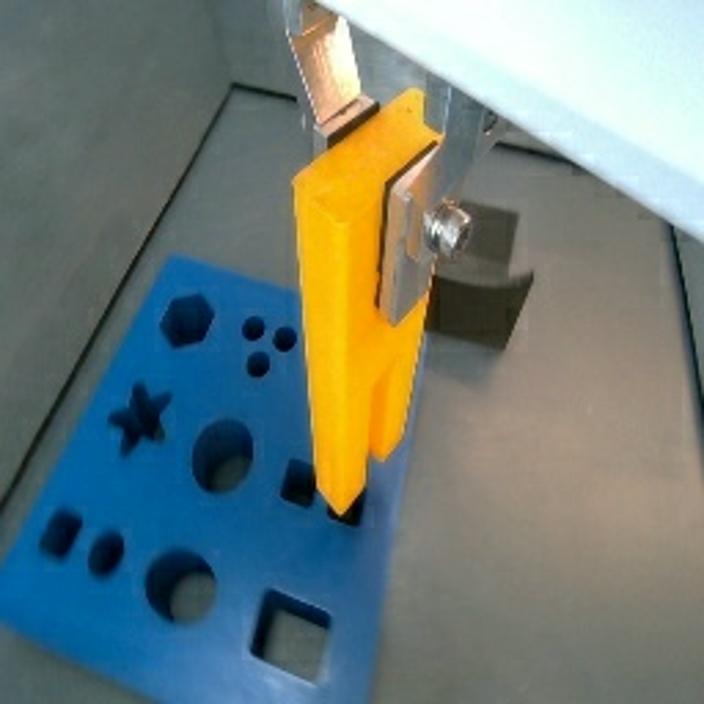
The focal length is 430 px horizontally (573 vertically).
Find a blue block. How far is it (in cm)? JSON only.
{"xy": [204, 394], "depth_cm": 31.5}
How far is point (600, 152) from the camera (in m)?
0.07
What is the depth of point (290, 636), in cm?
29.1
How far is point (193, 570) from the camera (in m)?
0.30
